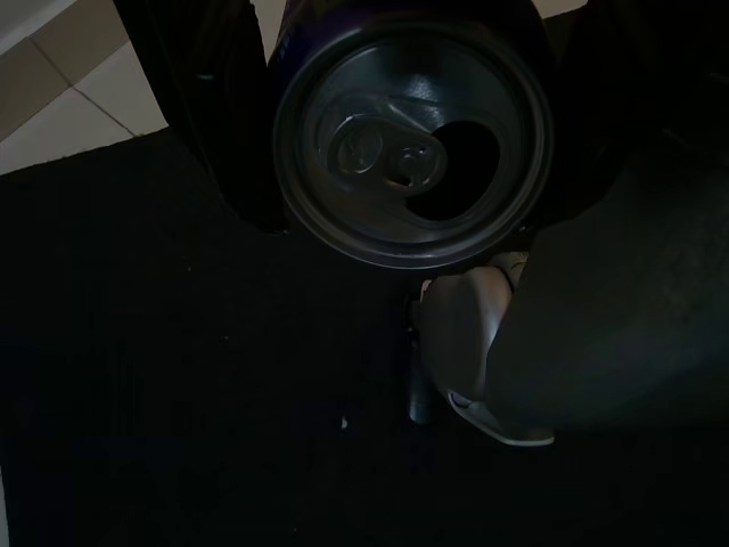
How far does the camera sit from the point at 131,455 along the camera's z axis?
0.523 meters

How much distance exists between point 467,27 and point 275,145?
0.120 feet

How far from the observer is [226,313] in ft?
1.912

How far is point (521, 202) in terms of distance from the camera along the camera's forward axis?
0.289 feet

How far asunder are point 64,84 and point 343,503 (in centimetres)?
75.5

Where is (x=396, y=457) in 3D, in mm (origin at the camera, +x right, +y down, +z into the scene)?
(35, 205, 527)

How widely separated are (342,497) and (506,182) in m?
0.505

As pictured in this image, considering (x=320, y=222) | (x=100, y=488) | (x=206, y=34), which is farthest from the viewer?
(x=100, y=488)

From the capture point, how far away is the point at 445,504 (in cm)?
51.3

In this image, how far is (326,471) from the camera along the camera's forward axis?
20.56 inches

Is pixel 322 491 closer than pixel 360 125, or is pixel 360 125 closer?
pixel 360 125

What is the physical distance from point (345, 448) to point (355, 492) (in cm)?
5.0

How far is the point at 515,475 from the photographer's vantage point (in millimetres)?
523

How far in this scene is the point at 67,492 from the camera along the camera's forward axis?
0.509 meters

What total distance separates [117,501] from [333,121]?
581 millimetres

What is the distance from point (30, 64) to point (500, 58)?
0.837 meters

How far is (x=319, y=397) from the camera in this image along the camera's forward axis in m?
0.552

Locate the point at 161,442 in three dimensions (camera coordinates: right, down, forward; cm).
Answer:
(-24.3, 18.9, 52.9)

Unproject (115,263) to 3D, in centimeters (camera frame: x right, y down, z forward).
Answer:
(-33.8, -2.4, 60.3)

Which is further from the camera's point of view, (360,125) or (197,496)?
(197,496)

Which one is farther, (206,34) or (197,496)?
(197,496)

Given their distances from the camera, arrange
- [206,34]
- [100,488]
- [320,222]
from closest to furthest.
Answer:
1. [206,34]
2. [320,222]
3. [100,488]

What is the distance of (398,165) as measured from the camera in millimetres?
83
